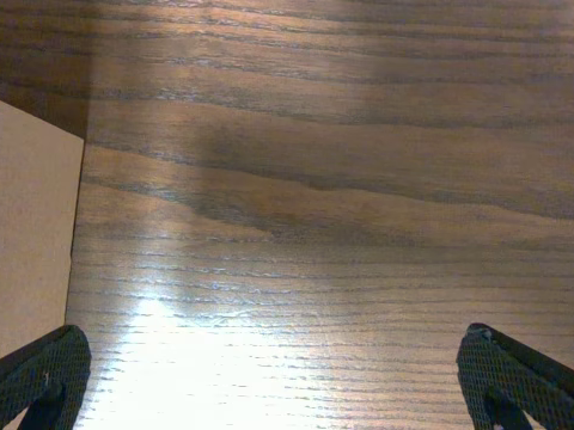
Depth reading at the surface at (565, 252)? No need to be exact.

~16 centimetres.

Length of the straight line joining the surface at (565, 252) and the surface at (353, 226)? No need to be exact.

~8 centimetres.

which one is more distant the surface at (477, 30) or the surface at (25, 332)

The surface at (477, 30).

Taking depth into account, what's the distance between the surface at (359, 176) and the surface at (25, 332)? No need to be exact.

~13 centimetres.

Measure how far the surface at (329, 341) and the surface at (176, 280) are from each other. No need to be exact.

~6 centimetres.

